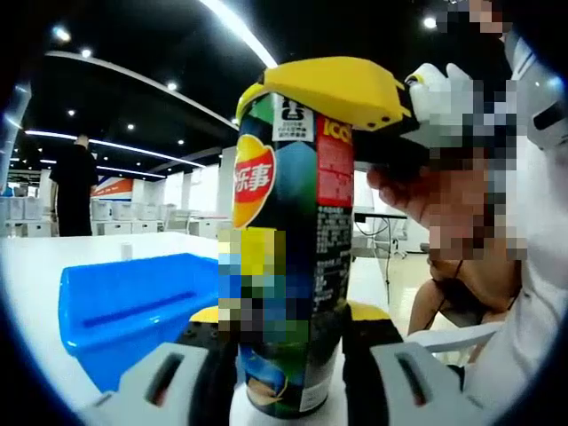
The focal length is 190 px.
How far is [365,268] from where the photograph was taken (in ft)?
1.60

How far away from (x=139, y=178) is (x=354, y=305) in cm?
750.5

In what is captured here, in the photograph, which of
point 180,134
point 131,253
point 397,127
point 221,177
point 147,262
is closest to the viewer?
point 397,127

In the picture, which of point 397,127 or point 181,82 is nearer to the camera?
point 397,127

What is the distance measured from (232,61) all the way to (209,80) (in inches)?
21.11

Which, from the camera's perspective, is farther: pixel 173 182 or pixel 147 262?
pixel 173 182

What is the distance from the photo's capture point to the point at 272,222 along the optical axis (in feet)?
0.23

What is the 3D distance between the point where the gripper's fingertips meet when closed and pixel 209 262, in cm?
17.9

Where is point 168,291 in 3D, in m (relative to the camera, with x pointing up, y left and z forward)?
(-0.118, 0.190, 0.229)

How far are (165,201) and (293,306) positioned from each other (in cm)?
675.6

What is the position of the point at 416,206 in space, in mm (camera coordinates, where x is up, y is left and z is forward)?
(8, -104, 128)

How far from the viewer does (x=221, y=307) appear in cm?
7.4

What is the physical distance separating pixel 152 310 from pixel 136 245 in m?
0.55

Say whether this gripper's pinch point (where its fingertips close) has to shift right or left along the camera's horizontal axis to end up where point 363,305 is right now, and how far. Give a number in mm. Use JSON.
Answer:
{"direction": "right", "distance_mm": 43}

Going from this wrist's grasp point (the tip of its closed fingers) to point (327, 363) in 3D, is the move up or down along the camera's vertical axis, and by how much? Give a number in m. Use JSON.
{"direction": "down", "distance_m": 0.030}

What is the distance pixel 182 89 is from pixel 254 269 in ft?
10.75

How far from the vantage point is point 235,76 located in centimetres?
205.2

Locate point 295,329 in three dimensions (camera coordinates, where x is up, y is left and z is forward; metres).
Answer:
(-0.049, -0.002, 0.070)

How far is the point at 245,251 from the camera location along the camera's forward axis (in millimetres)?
72

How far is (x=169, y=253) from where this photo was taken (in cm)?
51.9

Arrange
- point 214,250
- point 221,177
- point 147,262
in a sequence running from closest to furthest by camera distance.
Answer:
point 147,262, point 214,250, point 221,177

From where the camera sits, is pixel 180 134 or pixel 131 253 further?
pixel 180 134

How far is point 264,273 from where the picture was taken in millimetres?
71

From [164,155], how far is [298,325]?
5.82 metres

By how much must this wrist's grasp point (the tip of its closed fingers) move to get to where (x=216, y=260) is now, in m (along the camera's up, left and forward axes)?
(-0.015, 0.107, 0.132)

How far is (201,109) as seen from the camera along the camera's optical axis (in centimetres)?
260.6

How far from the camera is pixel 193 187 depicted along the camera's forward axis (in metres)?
5.34
